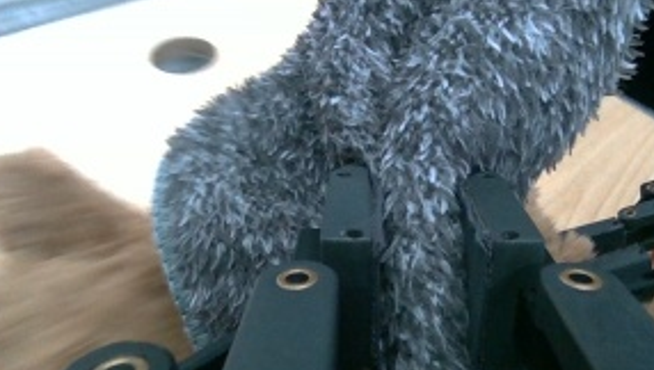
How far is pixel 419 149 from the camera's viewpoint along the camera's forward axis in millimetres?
100

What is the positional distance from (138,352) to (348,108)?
0.223 ft

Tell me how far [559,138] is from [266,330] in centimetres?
7.7

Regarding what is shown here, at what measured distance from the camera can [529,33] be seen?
0.330ft

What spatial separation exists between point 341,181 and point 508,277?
0.124ft

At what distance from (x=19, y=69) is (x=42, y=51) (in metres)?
0.02

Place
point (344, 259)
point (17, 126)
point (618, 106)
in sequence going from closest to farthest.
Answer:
point (344, 259), point (17, 126), point (618, 106)

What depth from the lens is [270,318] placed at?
6.7 cm

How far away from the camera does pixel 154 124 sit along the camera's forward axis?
338mm

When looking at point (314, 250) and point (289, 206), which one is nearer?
point (314, 250)

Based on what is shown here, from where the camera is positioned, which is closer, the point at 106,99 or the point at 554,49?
the point at 554,49

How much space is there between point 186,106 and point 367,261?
0.973 feet

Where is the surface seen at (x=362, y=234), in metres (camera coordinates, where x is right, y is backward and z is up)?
(0.006, -0.082, -0.008)

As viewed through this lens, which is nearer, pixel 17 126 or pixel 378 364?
pixel 378 364

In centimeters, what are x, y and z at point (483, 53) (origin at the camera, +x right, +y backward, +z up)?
(3.3, -10.2, 2.7)

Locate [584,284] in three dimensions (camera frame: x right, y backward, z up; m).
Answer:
(0.038, -0.070, -0.015)

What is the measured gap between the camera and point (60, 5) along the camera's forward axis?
1.62 metres

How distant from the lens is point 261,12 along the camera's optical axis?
0.44m

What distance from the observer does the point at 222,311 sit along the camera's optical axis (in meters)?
0.10

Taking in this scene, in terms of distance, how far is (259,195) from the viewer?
4.50 inches

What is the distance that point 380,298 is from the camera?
9.0 centimetres

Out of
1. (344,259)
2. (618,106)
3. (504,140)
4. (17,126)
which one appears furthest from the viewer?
(618,106)

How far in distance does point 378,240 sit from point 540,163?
0.05m
